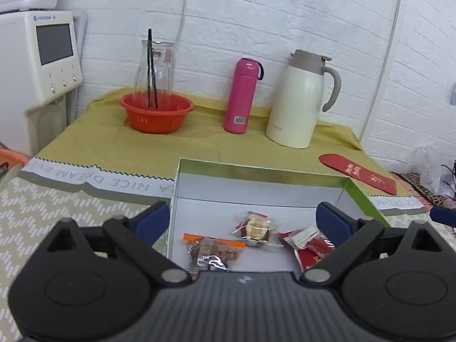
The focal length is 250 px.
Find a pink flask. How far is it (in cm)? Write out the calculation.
Position in the image: (241, 96)
Edge pixels: (229, 92), (252, 99)
Apparent span = sqrt((252 - 229)^2 + (99 - 92)^2) = 24 px
True span: about 6.3 cm
Distance = focal length * true span / apparent span = 250 * 6.3 / 24 = 65.6 cm
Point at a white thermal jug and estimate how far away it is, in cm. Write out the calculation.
Position in the image: (296, 100)
Edge pixels: (285, 146), (323, 55)
Apparent span = sqrt((323 - 285)^2 + (146 - 55)^2) = 99 px
True span: about 26.4 cm
Distance = focal length * true span / apparent span = 250 * 26.4 / 99 = 66.7 cm
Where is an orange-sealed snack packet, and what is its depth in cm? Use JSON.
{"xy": [212, 251], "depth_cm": 22.7}
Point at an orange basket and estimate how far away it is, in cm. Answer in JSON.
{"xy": [157, 114], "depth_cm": 49.1}
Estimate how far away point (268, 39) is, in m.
0.643
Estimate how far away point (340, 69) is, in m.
0.714
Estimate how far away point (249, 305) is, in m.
0.049
